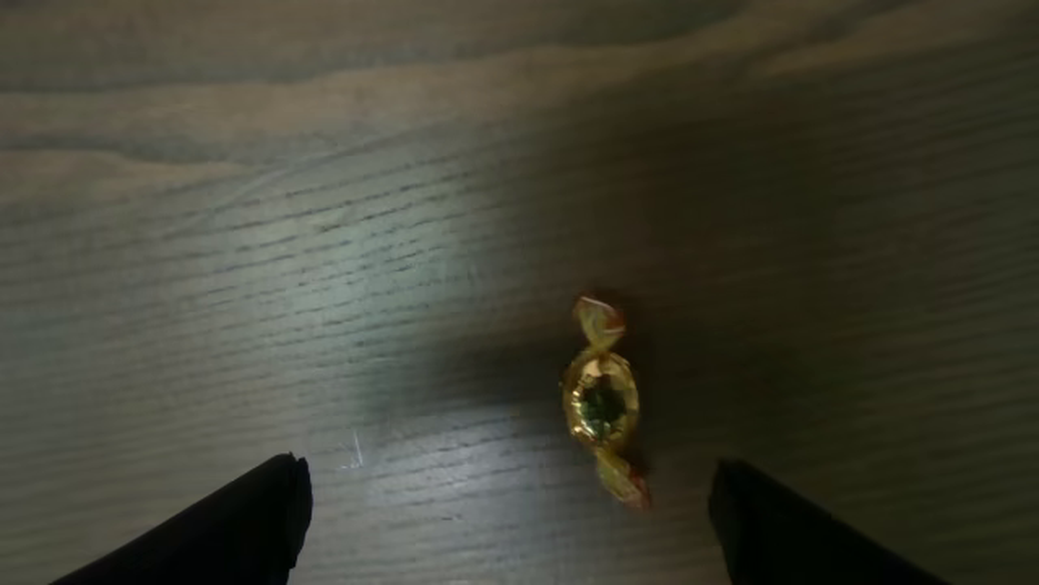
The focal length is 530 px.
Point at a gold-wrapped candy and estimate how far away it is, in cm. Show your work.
Location: (601, 392)
Edges: (589, 297), (610, 489)
Size in pixels = sqrt((610 - 589)**2 + (489 - 297)**2) = 193 px
Actual size ~ 5.1 cm
Depth = focal length * actual size / size in pixels = 530 * 5.1 / 193 = 14.0 cm
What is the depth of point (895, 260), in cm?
14.8
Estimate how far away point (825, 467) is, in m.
0.155
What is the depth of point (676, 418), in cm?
15.3
